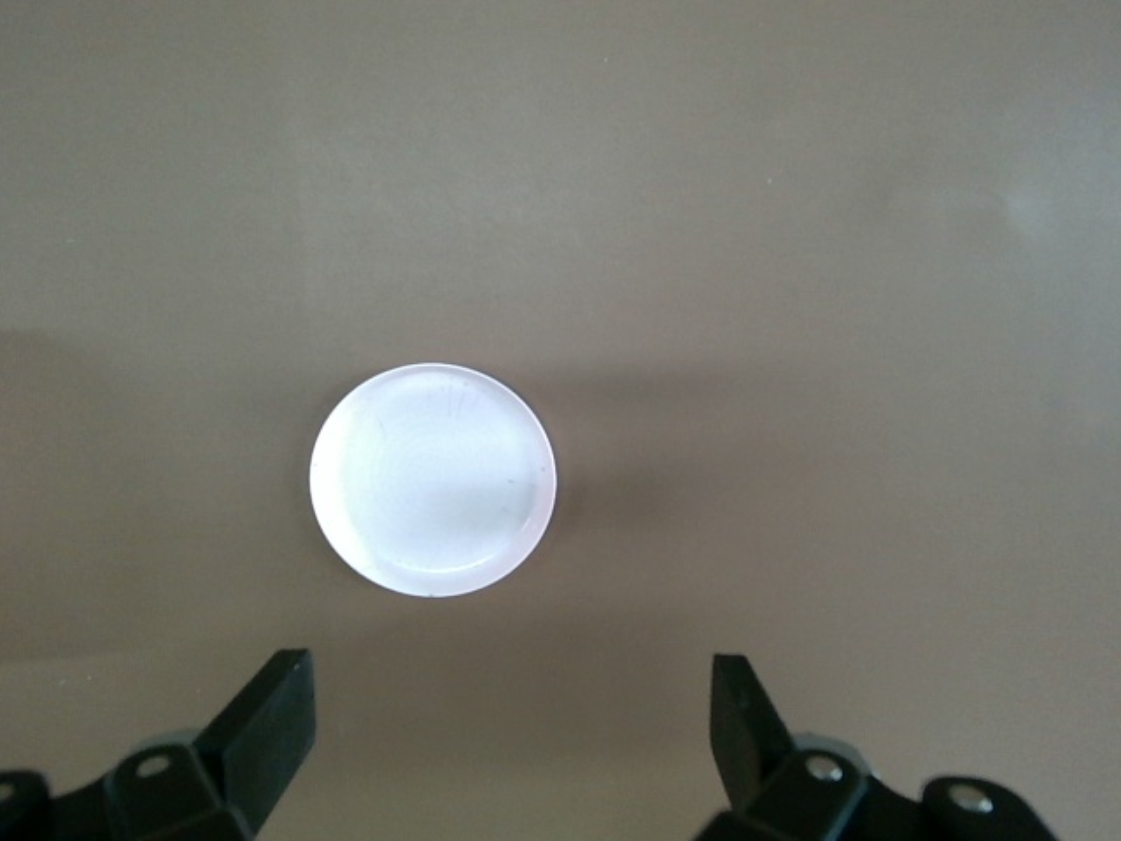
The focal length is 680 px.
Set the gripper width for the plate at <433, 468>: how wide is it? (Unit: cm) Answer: 18.6
